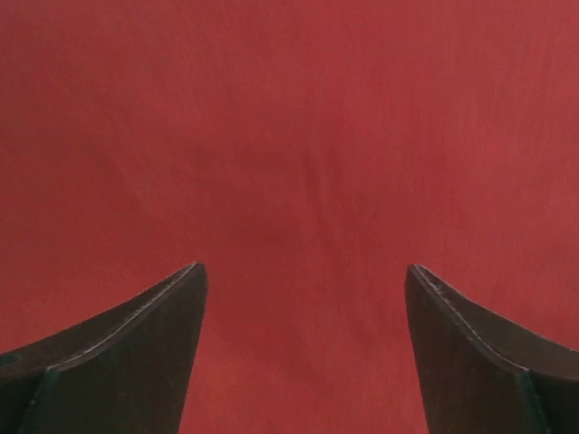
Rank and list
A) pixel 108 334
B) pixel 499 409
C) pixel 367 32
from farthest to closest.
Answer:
pixel 367 32 > pixel 108 334 > pixel 499 409

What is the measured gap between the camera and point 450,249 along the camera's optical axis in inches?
10.66

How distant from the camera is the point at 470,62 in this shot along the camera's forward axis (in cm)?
25.3

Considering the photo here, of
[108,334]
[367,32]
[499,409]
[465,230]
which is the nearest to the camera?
[499,409]

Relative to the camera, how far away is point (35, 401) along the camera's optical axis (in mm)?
64

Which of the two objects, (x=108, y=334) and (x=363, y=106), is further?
(x=363, y=106)

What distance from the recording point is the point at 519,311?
0.925 ft

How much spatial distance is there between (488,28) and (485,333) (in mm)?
222

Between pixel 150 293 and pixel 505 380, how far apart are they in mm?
85

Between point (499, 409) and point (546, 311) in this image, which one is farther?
point (546, 311)

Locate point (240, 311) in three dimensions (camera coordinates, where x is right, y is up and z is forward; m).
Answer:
(-0.028, -0.055, 0.271)

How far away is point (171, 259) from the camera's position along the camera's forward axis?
0.265 meters

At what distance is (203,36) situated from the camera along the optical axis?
0.247m

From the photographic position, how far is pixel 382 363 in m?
0.282

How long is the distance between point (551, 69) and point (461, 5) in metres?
0.066

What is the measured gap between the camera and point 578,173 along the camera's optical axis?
0.267m

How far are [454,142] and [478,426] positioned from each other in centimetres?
20.9

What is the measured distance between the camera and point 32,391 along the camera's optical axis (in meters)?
0.063

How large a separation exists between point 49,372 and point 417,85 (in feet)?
0.773

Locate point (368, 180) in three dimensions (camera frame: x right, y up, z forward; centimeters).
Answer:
(4.6, 2.1, 26.2)

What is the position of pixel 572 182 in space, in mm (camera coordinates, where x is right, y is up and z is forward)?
(174, 21, 268)

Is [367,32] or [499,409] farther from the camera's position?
[367,32]

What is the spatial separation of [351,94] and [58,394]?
219 mm
